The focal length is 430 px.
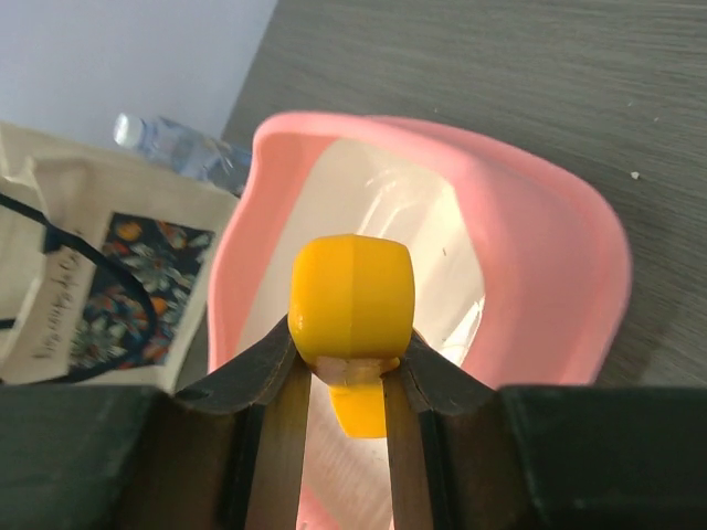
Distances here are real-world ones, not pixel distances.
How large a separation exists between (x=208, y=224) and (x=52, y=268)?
0.188 meters

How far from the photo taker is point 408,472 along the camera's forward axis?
7.9 cm

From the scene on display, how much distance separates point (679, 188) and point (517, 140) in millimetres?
117

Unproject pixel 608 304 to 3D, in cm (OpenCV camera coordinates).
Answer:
(12.2, 1.9, 20.6)

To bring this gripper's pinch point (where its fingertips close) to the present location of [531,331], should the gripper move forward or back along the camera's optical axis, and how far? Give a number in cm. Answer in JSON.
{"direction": "forward", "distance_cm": 3.6}

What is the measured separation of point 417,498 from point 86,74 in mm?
710

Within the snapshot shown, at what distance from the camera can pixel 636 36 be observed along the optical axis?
0.958ft

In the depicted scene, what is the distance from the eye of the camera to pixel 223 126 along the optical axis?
2.251 ft

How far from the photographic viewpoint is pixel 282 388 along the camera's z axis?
85 mm

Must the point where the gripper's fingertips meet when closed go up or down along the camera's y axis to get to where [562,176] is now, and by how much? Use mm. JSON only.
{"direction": "up", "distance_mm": 65}

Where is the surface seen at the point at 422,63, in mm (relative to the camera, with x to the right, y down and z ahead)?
(66, -196, 419)

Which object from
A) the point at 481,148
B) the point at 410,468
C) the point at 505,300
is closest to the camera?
the point at 410,468

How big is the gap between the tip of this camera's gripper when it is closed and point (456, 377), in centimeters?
6.7

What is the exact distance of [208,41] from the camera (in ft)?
2.156

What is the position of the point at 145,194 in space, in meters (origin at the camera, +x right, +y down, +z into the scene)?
(-0.251, -0.084, 0.515)

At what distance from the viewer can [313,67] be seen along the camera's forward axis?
0.539m

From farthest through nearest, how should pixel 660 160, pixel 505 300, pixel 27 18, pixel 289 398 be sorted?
pixel 27 18, pixel 660 160, pixel 505 300, pixel 289 398

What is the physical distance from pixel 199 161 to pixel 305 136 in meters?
0.247

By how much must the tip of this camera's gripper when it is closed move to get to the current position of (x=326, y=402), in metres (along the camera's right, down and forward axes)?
(-0.025, 0.116, 0.271)

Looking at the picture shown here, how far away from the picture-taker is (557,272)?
0.192 m

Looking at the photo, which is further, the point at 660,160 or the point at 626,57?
the point at 626,57

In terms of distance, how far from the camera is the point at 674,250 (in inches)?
10.22

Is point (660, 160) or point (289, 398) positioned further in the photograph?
point (660, 160)

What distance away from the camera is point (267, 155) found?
31.8 centimetres

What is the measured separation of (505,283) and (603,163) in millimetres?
178

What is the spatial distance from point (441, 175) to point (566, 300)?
0.082 m

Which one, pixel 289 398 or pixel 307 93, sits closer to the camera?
pixel 289 398
